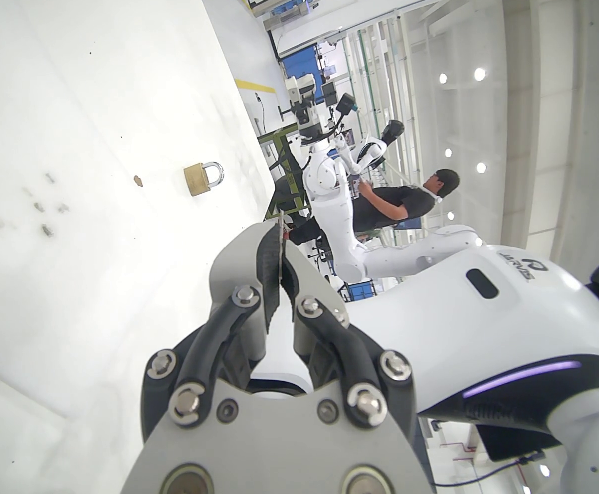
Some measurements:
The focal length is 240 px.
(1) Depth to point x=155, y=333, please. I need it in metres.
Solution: 0.246
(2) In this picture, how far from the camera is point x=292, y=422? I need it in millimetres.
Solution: 57
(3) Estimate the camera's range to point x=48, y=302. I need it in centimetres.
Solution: 15.7
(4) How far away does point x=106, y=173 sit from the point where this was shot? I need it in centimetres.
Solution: 22.7
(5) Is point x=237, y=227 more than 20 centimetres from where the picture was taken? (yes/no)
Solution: yes
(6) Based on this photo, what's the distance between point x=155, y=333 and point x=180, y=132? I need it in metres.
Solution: 0.312
